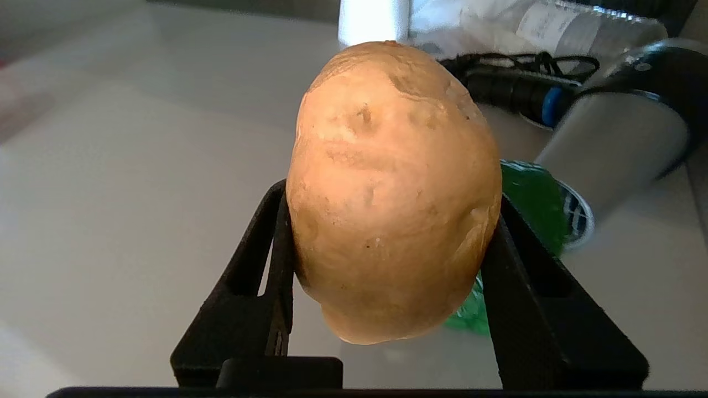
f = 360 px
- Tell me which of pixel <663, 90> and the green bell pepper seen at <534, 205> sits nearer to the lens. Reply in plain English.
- From the camera's viewpoint, the closer of pixel <663, 90> and the green bell pepper seen at <534, 205> is the green bell pepper seen at <534, 205>.
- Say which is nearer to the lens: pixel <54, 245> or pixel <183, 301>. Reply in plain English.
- Between pixel <54, 245> and pixel <183, 301>, the lens is nearest to pixel <183, 301>.
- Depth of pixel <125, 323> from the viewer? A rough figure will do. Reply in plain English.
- Judging by eye, pixel <125, 323> is 0.18 metres from the camera.
